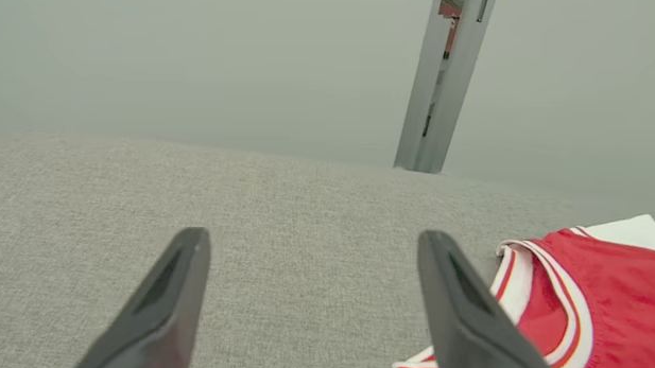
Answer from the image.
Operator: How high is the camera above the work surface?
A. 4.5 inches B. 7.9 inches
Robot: B
